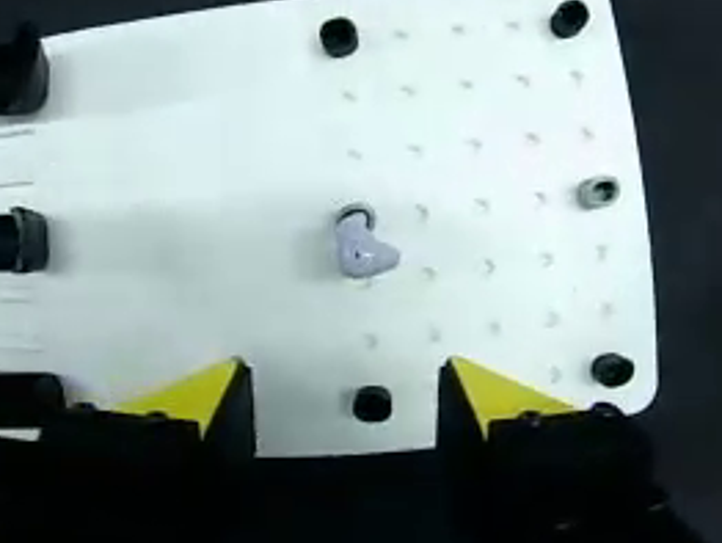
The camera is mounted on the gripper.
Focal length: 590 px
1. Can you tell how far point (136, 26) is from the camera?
In camera coordinates, point (136, 26) has a depth of 18.9 cm.
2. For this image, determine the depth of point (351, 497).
From the lens, point (351, 497) is about 19.7 cm away.
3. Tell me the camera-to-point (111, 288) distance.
In camera coordinates, point (111, 288) has a depth of 19.3 cm.
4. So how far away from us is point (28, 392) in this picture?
Relative to the camera, point (28, 392) sits at a depth of 18.0 cm.
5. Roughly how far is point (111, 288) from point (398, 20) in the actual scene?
Measured point to point, point (111, 288) and point (398, 20) are 13.7 cm apart.
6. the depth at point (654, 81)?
Measured from the camera, point (654, 81) is 18.7 cm away.
